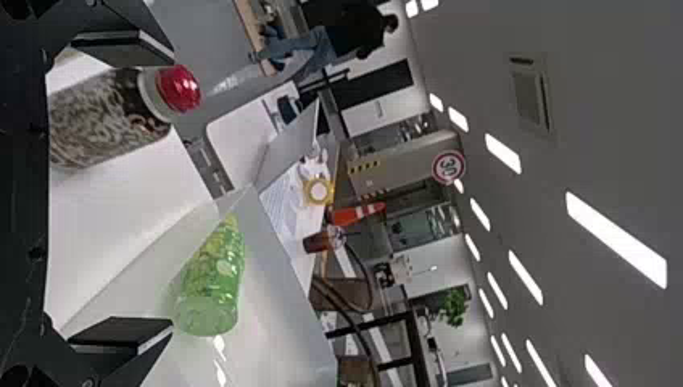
closer to camera: the spot at pixel (57,158) or the green bottle? Tell me briefly. Answer: I'd say the spot at pixel (57,158).
From the camera's point of view, is the spot at pixel (629,300) more than 20 feet away? (yes/no) Answer: no
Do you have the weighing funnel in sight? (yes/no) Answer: no
